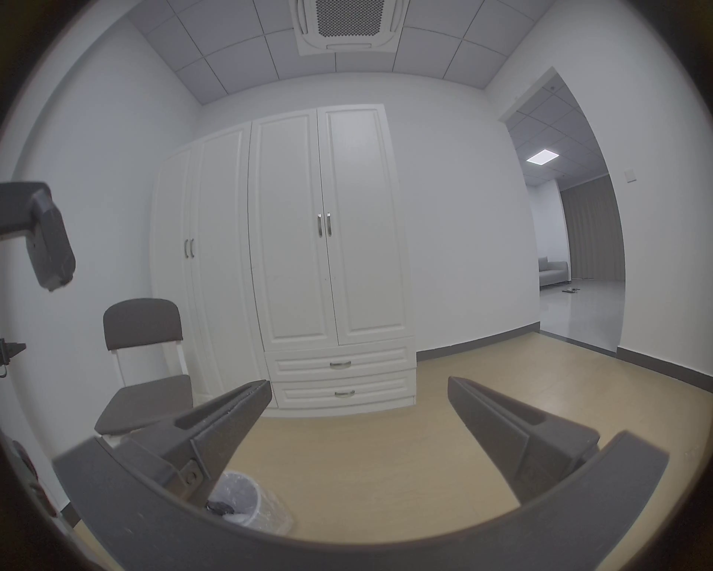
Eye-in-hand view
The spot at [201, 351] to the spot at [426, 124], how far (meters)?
2.52 meters.
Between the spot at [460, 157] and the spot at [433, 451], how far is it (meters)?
2.18 meters.
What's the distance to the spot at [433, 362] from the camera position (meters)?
1.47 meters.
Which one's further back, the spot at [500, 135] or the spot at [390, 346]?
The spot at [500, 135].
